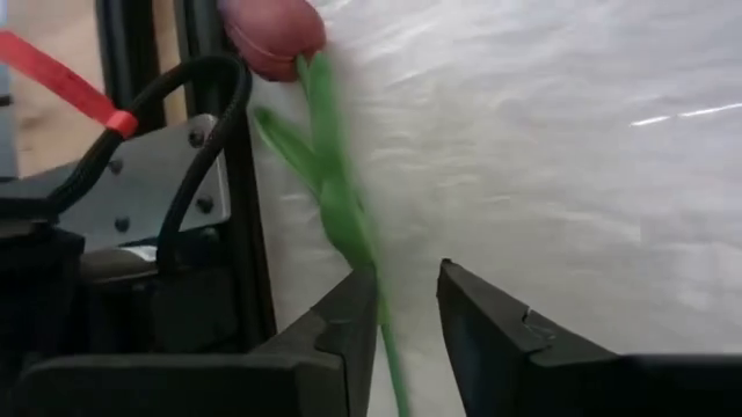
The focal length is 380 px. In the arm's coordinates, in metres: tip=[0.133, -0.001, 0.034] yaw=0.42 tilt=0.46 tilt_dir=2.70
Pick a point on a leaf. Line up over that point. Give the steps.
Leaf: pixel (279, 133)
Spot straight below the gripper: (437, 256)
Gap right in the picture ≈ -0.072 m
Gap up in the picture ≈ 0.055 m
Picture right, in the arm's axes = (cos(yaw), sin(yaw)) = (cos(0.42), sin(0.42)) = (0.913, 0.408)
Picture up, in the arm's axes = (-sin(yaw), cos(yaw)) = (-0.408, 0.913)
Move = gap right × picture right + gap up × picture up = -0.072 × (0.913, 0.408) + 0.055 × (-0.408, 0.913) = (-0.088, 0.021) m
Goal = tip + move = (0.133, -0.001) + (-0.088, 0.021) = (0.045, 0.020) m
Length of the move = √((-0.088)² + 0.021²) = 0.090 m
Lined up to begin with (within 0.02 m)? 0.090 ≥ 0.02, so no
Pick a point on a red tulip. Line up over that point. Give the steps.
Red tulip: pixel (274, 27)
Spot straight below the gripper: (437, 256)
Gap right in the picture ≈ -0.060 m
Gap up in the picture ≈ 0.093 m
Picture right, in the arm's axes = (cos(yaw), sin(yaw)) = (cos(0.42), sin(0.42)) = (0.913, 0.408)
Picture up, in the arm's axes = (-sin(yaw), cos(yaw)) = (-0.408, 0.913)
Move = gap right × picture right + gap up × picture up = -0.060 × (0.913, 0.408) + 0.093 × (-0.408, 0.913) = (-0.093, 0.060) m
Goal = tip + move = (0.133, -0.001) + (-0.093, 0.060) = (0.040, 0.059) m
Length of the move = √((-0.093)² + 0.060²) = 0.111 m
Lined up to begin with (within 0.02 m)? 0.111 ≥ 0.02, so no
